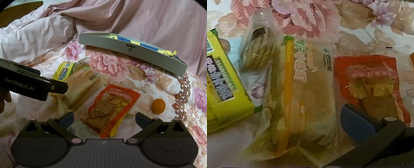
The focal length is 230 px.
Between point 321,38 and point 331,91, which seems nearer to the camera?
point 331,91

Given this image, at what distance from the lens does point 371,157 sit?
0.072 meters

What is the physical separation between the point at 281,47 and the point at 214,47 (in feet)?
0.226

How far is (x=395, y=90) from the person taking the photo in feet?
0.776

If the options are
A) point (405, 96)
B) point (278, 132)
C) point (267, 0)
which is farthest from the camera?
point (267, 0)

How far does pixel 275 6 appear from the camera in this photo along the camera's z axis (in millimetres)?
283

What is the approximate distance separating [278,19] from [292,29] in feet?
0.074

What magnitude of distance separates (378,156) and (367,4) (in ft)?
0.888

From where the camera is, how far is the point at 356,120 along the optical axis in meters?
0.121

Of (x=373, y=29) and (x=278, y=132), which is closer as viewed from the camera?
(x=278, y=132)

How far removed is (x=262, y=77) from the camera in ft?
0.769

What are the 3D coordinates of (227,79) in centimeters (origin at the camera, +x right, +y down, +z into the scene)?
(-7.4, -0.3, 19.7)

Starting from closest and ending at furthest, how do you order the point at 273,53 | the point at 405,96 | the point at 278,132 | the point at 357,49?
the point at 278,132, the point at 273,53, the point at 405,96, the point at 357,49

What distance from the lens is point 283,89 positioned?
17.4cm

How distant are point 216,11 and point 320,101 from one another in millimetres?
188

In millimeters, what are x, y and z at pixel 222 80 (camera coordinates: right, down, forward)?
(-78, -2, 196)

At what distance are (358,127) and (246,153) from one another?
0.099m

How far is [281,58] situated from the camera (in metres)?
0.194

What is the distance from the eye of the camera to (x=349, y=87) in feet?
0.778

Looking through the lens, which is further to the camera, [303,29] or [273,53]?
[303,29]

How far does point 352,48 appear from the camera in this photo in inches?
11.84

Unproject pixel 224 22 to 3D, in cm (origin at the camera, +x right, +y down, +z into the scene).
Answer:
(-10.8, -7.6, 26.9)

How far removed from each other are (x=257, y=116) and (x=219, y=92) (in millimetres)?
40
